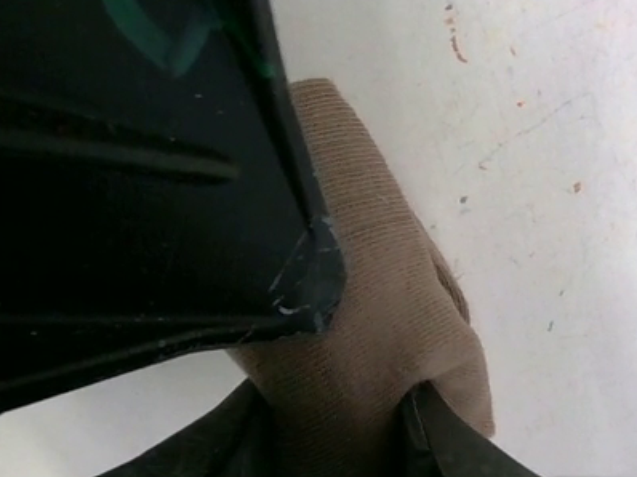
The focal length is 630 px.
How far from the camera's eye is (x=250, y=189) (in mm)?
80

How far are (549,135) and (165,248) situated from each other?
0.118 meters

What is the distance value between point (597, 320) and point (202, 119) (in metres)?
0.144

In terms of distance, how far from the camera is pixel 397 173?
157 millimetres

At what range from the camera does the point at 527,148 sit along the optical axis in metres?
0.159

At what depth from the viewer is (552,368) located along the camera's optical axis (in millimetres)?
178

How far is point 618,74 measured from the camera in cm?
15.7

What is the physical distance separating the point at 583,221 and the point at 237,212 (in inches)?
4.70

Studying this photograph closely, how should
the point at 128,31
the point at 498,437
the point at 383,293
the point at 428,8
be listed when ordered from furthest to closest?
the point at 498,437 → the point at 428,8 → the point at 383,293 → the point at 128,31

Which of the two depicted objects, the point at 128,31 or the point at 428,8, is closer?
the point at 128,31

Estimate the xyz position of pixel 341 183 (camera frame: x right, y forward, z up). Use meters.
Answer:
(0.004, 0.120, 0.010)

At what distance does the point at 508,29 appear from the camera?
0.151 m

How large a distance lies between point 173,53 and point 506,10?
4.23 inches

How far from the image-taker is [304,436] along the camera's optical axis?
113 mm

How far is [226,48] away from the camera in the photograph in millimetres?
71

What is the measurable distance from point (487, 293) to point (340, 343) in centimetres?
7.1

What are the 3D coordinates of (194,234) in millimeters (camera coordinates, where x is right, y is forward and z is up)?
(-15, 76, 0)

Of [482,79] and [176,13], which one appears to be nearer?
[176,13]

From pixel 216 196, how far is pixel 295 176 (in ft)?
0.039

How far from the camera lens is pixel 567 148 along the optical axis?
6.32 inches

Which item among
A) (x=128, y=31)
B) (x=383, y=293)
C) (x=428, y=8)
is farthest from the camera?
(x=428, y=8)

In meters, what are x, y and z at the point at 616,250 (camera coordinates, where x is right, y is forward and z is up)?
(0.083, 0.170, -0.003)
